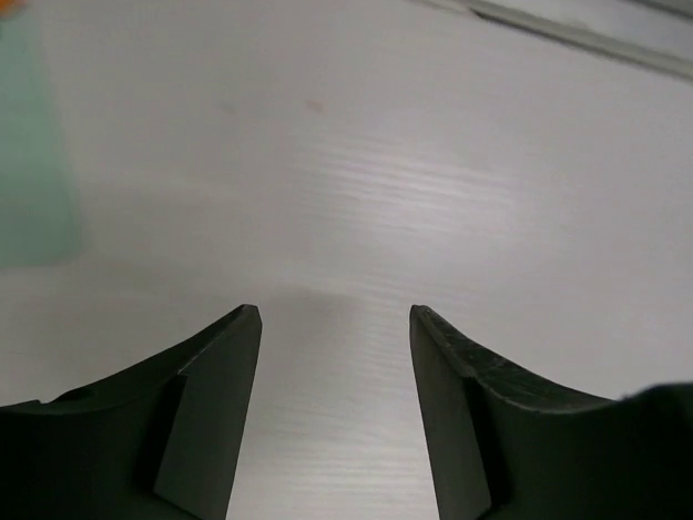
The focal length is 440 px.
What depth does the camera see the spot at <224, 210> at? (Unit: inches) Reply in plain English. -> Measured from the camera, the spot at <224, 210> is 7.1 in away.
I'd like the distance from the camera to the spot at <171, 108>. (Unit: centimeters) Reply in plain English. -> The camera is separated from the spot at <171, 108> by 17.4 cm.
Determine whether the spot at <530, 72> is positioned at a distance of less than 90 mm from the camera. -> No.
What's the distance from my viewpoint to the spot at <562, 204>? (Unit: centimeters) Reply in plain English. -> The distance from the camera to the spot at <562, 204> is 20.8 cm.
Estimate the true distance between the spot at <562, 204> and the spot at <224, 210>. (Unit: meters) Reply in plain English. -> The segment joining the spot at <562, 204> and the spot at <224, 210> has a length of 0.157 m.
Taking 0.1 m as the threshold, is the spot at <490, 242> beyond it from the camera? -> Yes.
